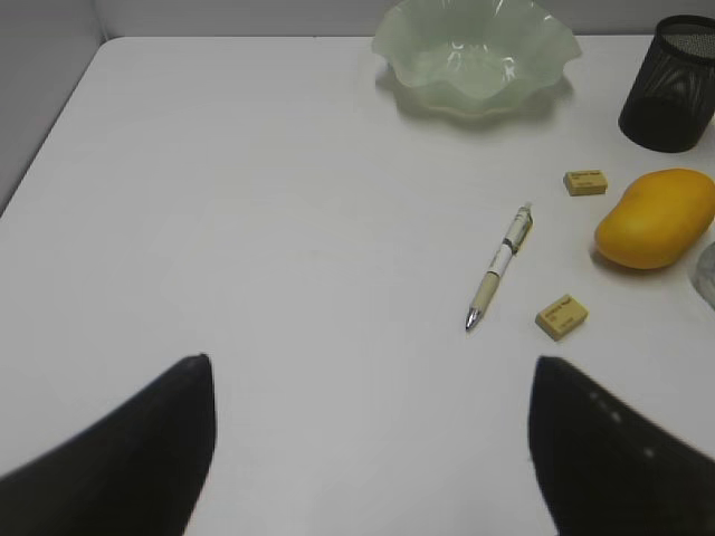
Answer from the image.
Along the viewing direction, how far away is the surface at (291, 417)?
346 millimetres.
Answer this for the image: the surface at (237, 496) closer to the camera than the surface at (458, 116)?
Yes.
Which object lies further away from the lens, the surface at (497, 352) or the surface at (502, 128)?
The surface at (502, 128).
Tell me: the surface at (415, 510) or the surface at (465, 255), which is nearer the camera?
The surface at (415, 510).
In three-dimensional space, how far apart are the surface at (497, 352) and the surface at (502, 128)?
258 millimetres.
